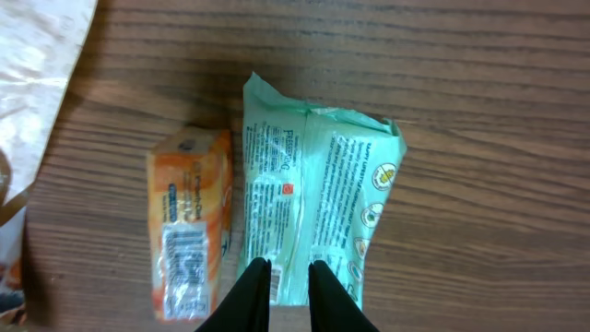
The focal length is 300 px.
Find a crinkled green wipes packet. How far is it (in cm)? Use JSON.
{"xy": [324, 153], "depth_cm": 13.0}
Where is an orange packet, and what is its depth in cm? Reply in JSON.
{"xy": [189, 160], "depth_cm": 10.5}
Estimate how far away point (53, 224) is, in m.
0.163
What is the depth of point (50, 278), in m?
0.172
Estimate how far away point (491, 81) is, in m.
0.156
